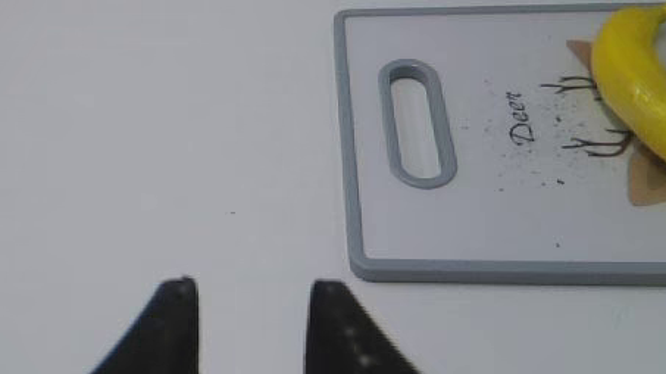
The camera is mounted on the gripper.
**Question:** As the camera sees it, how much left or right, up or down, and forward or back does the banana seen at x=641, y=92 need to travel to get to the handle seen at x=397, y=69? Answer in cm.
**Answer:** 12.9 to the left, 2.0 up, 6.2 forward

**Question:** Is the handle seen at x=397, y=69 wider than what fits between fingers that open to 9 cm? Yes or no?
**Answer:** no

